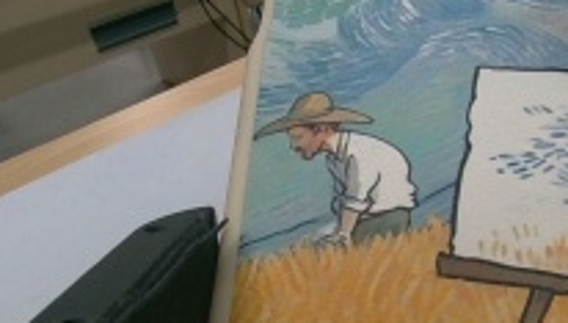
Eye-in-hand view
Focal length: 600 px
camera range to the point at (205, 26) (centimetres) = 169.1
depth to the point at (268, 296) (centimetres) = 8.3
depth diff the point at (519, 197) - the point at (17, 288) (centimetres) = -24.4
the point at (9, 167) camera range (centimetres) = 49.0
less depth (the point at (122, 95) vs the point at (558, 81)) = point at (558, 81)
